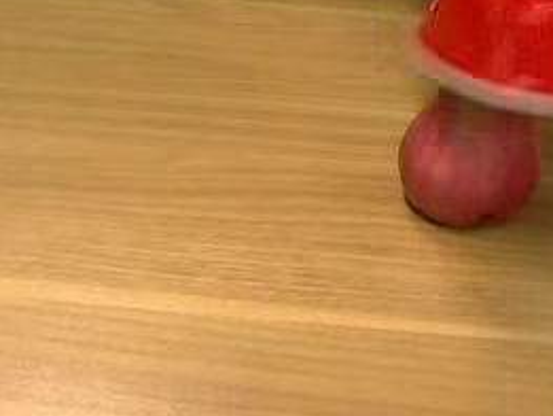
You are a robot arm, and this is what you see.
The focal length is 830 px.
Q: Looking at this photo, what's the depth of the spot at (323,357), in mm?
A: Around 304 millimeters
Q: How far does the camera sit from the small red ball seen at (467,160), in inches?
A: Around 13.4 inches
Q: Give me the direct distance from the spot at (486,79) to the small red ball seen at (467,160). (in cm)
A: Around 5.7 centimeters
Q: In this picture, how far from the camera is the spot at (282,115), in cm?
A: Around 43.0 centimeters
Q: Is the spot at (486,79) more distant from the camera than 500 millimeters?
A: No
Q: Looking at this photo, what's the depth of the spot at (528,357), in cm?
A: Around 31.1 centimeters
